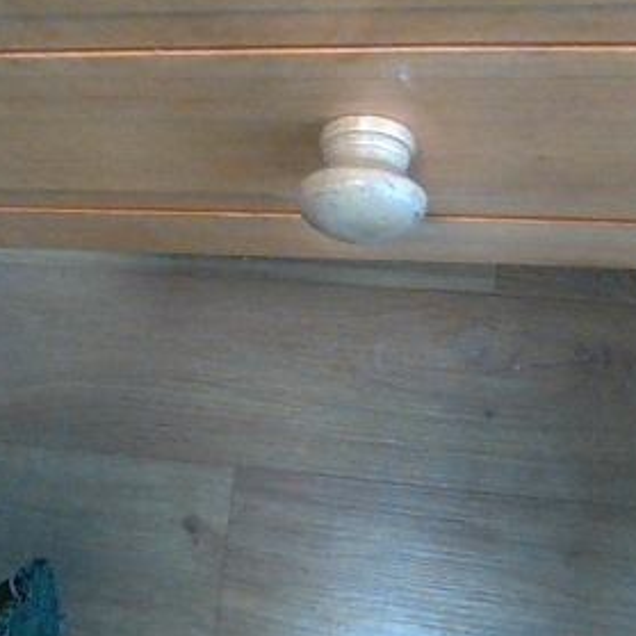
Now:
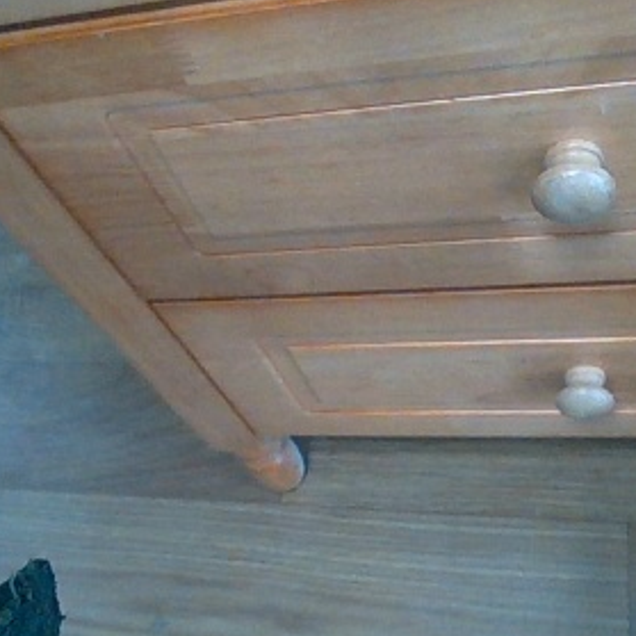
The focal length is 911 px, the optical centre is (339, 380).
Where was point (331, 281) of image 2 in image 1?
out of view
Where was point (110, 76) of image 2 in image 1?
out of view
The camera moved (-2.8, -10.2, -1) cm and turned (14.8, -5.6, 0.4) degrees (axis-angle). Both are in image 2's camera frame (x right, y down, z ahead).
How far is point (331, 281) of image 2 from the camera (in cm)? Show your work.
In image 1: out of view, so can't triangulate
Depth by eye ≈ 36.5 cm
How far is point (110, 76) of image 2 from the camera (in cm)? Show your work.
In image 1: out of view, so can't triangulate
Depth by eye ≈ 27.5 cm
